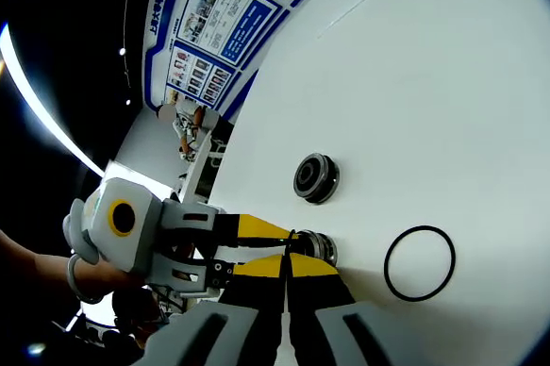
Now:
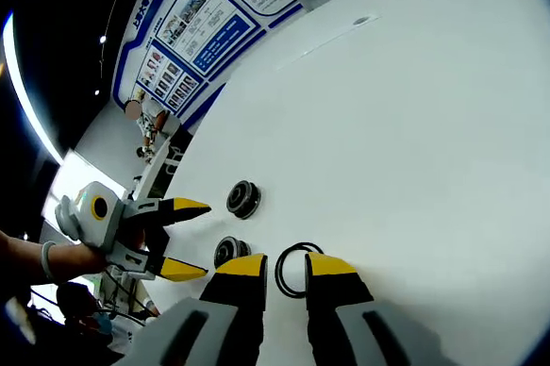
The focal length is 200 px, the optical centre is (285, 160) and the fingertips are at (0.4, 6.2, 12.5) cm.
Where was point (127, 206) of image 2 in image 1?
[168, 208]
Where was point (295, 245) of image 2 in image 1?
[407, 231]
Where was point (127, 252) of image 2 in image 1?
[174, 266]
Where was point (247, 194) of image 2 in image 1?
[323, 170]
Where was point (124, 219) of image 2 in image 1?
[162, 229]
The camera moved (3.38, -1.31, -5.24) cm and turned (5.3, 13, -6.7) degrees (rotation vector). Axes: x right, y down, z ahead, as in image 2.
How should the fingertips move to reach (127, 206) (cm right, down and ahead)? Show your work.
Match in image 1: (168, 208)
Lens distortion: too large to triangulate
Depth by eye ≈ 20.1 cm
Right of the camera ≈ -21.2 cm
Down from the camera ≈ 6.1 cm
From the fingertips = (right, down, depth) - fingertips = (-21.2, 6.1, 20.1) - (0.4, 6.2, 12.5) = (-21.6, -0.1, 7.6) cm
Between the fingers? no
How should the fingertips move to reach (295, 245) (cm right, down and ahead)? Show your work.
Match in image 1: (407, 231)
Lens distortion: too large to triangulate
Depth by eye ≈ 15.5 cm
Right of the camera ≈ 0.8 cm
Down from the camera ≈ 7.1 cm
From the fingertips = (right, down, depth) - fingertips = (0.8, 7.1, 15.5) - (0.4, 6.2, 12.5) = (0.4, 0.9, 3.0) cm
Between the fingers? no
